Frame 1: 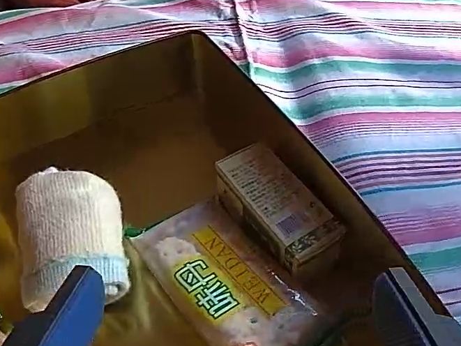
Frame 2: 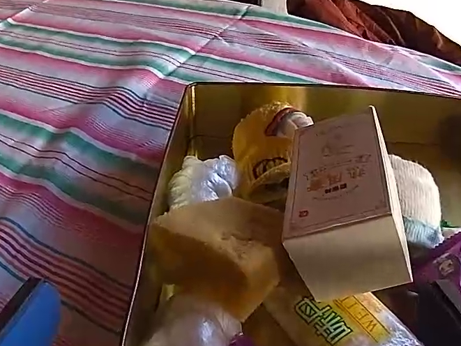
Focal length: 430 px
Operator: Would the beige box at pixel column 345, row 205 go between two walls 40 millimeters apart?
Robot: No
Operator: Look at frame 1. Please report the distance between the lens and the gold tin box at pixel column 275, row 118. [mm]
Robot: 222
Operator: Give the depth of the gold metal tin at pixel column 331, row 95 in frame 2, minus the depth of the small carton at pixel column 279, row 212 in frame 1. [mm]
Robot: 129
